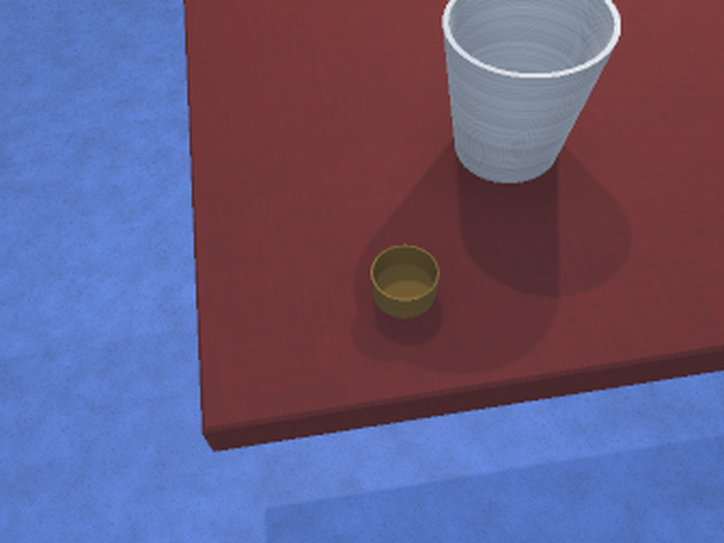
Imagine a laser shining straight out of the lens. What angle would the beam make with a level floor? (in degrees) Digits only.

55

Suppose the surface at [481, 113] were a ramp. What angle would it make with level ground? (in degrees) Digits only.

81

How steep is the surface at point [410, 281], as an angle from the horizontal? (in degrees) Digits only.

0

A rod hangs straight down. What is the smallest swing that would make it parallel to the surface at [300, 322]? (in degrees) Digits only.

90

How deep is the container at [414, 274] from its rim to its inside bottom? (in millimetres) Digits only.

15

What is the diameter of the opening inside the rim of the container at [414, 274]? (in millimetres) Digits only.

33

